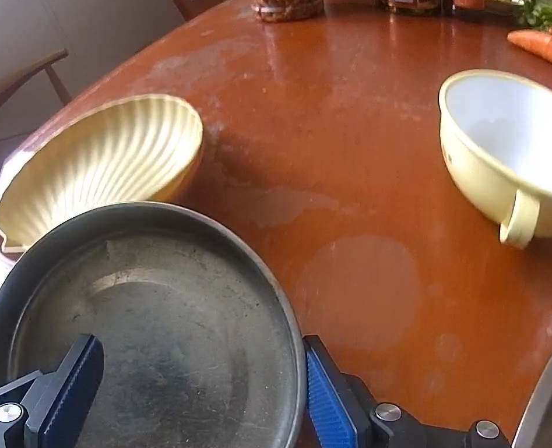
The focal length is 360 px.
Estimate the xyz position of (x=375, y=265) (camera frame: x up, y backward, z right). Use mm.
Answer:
(-19, -169, 49)

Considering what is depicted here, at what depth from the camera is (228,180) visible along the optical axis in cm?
22.4

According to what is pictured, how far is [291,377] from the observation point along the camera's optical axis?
0.367 feet

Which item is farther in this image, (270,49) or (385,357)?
(270,49)

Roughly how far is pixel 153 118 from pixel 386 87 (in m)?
0.188

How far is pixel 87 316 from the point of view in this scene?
133mm

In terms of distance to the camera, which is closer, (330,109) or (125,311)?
(125,311)

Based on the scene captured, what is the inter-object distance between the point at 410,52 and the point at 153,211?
12.31 inches

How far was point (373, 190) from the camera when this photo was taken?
0.662 ft

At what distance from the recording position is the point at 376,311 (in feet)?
0.504

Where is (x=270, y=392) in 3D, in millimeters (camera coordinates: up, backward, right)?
(-57, -114, 0)

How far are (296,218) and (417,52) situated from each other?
0.251 m

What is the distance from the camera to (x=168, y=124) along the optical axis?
0.759 ft

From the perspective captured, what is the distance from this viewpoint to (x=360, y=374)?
5.34 inches

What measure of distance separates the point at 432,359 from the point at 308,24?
399 millimetres

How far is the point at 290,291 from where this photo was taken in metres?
0.166

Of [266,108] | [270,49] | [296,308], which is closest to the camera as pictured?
[296,308]

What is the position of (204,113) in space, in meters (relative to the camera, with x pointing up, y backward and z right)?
(0.093, -0.286, -0.056)

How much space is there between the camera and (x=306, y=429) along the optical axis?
0.124m

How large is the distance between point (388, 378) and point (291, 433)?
0.052 meters

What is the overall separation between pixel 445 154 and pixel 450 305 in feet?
0.260

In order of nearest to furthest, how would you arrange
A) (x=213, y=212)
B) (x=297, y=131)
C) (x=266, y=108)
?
(x=213, y=212) → (x=297, y=131) → (x=266, y=108)
